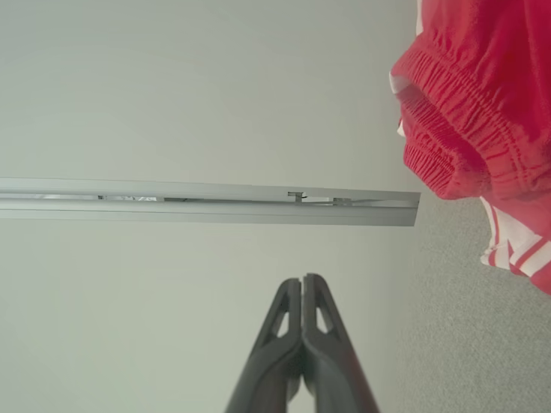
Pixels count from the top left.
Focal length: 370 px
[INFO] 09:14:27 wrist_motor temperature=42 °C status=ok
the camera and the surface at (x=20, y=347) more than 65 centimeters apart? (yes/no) Yes
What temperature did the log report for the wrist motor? The log reported a wrist motor temperature of 42 °C.
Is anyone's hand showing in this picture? No, none is visible.
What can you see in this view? Red clothing, red-and-white striped fabric, gripper fingers, pale panels, a metallic strip, a grey speckled surface
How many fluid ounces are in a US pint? 16 US fluid ounces
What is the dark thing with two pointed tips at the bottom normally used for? It is used for grasping and picking up objects.
